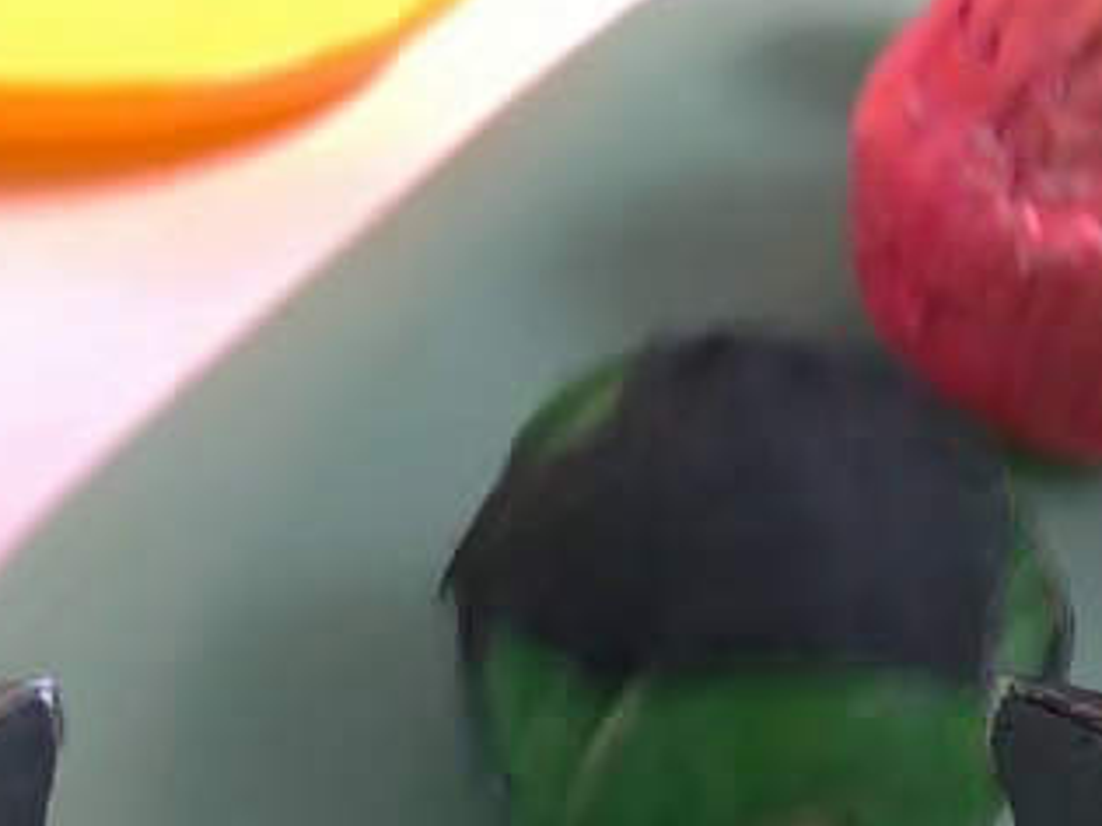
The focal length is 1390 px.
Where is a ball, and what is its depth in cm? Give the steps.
Location: (750, 645)
Edge pixels: (478, 734), (1035, 525)
Span in the image = √((1035 − 478)² + (734 − 525)²) = 595 px
True span ≈ 5.6 cm
Distance from the camera = focal length × true span ÷ span in the image = 1390 × 5.6 ÷ 595 = 13.1 cm
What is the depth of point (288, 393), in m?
0.20
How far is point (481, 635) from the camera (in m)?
0.14
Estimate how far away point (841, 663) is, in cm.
12.0
